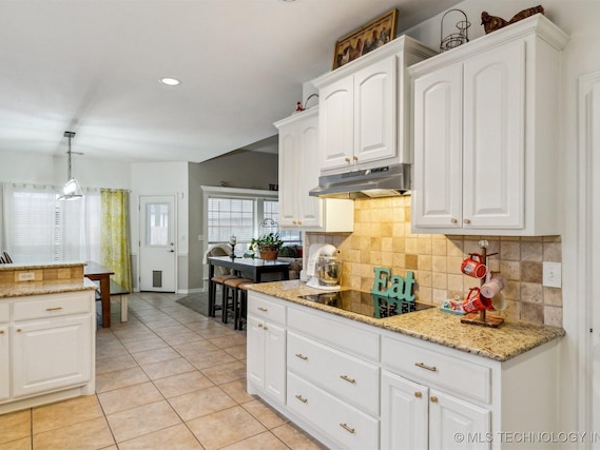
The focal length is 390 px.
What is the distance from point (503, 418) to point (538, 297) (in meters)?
0.68

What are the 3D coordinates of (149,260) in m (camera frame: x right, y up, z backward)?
(-2.93, -0.70, -7.57)

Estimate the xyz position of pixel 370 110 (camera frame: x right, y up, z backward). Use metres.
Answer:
(0.43, 0.69, -2.31)

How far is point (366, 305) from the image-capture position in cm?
235

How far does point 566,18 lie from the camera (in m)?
1.80

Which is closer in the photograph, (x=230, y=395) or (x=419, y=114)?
(x=419, y=114)

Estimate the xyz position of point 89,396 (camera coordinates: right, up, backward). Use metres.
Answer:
(-1.65, -1.35, -3.07)

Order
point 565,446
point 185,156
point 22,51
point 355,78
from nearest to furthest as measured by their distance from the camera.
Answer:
point 565,446, point 355,78, point 22,51, point 185,156

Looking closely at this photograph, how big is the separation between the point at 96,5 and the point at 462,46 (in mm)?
2065

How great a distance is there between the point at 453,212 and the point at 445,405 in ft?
2.96

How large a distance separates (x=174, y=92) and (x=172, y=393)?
2676 millimetres

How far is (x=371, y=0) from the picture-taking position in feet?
7.22

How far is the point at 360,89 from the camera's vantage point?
2376 mm

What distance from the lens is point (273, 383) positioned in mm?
2726

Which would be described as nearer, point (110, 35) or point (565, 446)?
point (565, 446)

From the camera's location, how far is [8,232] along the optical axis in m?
6.35

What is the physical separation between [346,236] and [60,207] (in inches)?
235

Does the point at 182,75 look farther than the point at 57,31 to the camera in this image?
Yes

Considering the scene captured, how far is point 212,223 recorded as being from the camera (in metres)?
7.81

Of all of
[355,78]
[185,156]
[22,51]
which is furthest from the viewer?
[185,156]

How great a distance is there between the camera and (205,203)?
7667mm

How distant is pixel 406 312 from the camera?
7.05 ft

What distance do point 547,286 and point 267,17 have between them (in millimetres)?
2172
